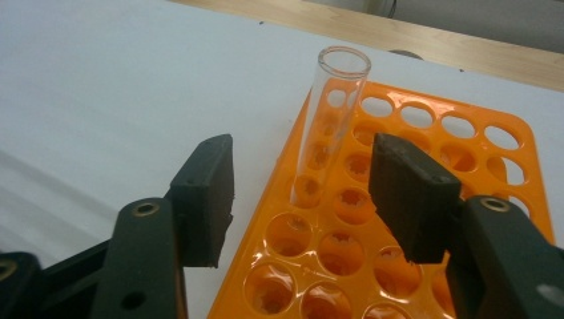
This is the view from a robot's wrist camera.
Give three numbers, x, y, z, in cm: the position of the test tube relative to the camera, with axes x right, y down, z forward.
(1.9, -2.9, 8.6)
